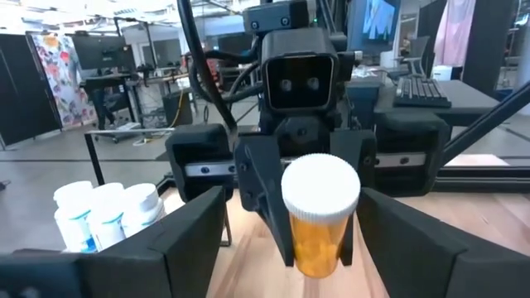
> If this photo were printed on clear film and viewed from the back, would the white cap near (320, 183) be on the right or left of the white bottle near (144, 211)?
left
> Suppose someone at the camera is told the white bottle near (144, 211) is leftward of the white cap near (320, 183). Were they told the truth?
yes
